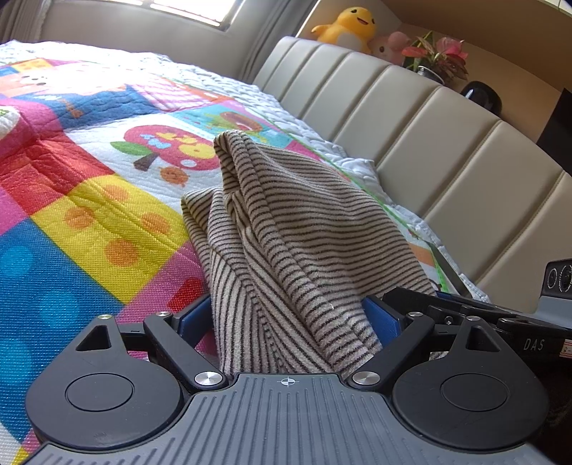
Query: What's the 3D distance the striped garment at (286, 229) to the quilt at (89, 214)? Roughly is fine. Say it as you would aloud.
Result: One hundred thirty-six millimetres
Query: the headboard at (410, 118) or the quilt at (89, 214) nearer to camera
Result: The quilt
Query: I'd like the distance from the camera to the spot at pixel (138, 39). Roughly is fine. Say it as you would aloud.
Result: One thousand two hundred seventy-two millimetres
